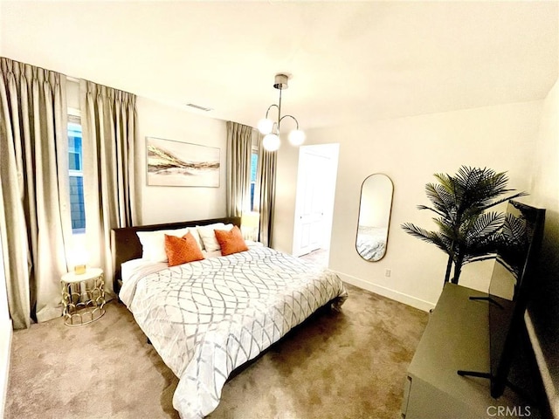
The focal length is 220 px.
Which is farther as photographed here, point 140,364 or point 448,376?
point 140,364

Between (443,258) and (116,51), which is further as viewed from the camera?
(443,258)

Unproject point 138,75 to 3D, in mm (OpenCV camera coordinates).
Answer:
(-1378, -1310, 2139)

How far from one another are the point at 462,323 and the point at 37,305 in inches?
149

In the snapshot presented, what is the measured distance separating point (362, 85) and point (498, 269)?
184cm

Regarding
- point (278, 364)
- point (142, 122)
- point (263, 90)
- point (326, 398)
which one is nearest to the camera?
point (326, 398)

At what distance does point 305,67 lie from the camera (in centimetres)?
181

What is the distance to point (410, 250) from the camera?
295 cm

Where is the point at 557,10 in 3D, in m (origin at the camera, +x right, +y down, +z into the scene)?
(1.43, -1.02, 1.12)

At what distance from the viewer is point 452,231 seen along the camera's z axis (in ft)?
7.04

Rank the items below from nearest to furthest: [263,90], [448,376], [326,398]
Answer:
[448,376]
[326,398]
[263,90]

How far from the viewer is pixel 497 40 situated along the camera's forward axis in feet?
4.50

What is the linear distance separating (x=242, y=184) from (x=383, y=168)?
2.36 metres

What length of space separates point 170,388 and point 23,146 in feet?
8.40

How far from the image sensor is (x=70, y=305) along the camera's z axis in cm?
230

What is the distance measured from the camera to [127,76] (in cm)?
217

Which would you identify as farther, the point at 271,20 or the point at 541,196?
the point at 541,196

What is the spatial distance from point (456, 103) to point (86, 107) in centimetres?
402

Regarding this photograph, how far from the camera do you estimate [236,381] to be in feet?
5.67

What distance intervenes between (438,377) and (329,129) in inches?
132

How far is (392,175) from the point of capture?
3049mm

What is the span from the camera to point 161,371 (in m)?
1.75

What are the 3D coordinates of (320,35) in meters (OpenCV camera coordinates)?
(0.26, -1.13, 1.42)
